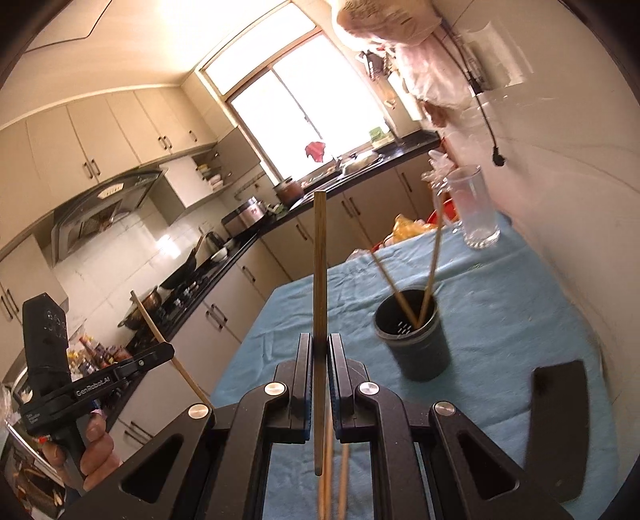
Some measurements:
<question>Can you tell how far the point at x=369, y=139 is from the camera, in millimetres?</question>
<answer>1727 mm</answer>
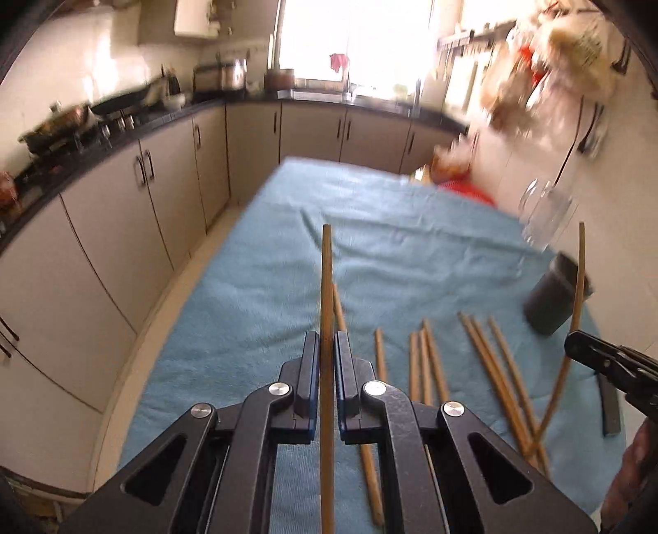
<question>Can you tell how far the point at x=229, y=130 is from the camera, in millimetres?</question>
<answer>1286 mm</answer>
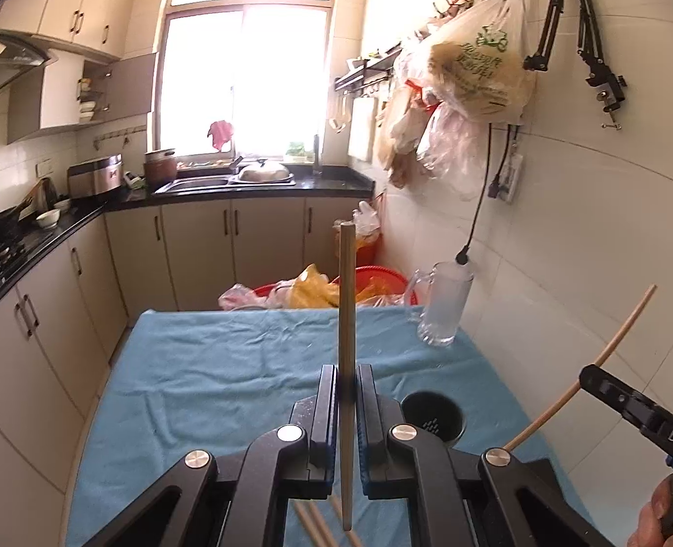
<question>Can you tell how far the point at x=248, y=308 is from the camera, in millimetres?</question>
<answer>897 mm</answer>
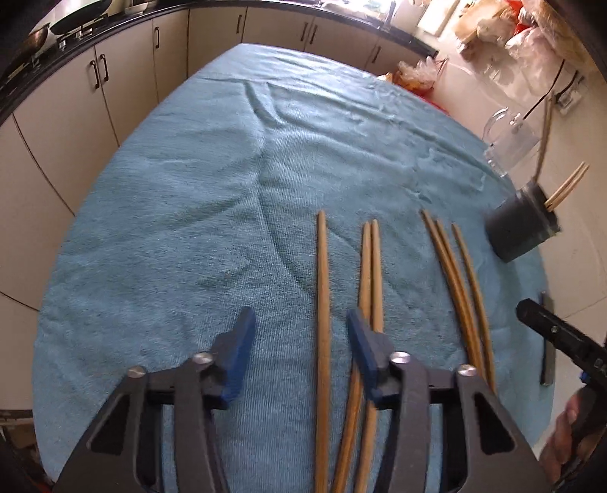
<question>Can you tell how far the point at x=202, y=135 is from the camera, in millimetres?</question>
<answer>179 mm</answer>
